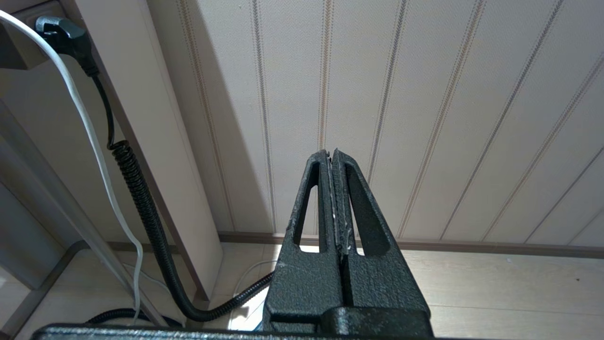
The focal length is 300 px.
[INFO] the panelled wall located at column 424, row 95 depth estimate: 591 mm
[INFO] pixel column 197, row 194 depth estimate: 733 mm
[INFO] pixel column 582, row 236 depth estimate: 851 mm
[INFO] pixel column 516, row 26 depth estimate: 500 mm
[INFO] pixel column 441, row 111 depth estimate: 613 mm
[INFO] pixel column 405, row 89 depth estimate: 586 mm
